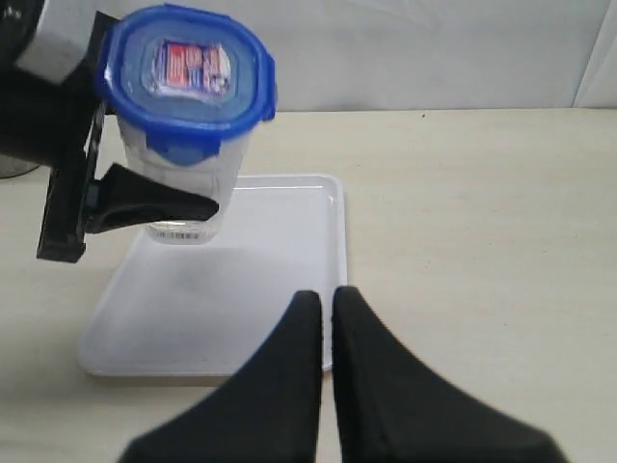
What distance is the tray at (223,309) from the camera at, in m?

0.382 meters

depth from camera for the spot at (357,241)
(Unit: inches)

17.5 inches

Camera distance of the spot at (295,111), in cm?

69.5 centimeters

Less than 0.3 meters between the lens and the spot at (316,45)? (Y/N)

N

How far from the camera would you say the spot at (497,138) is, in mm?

609 millimeters

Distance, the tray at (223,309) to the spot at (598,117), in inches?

22.7 inches

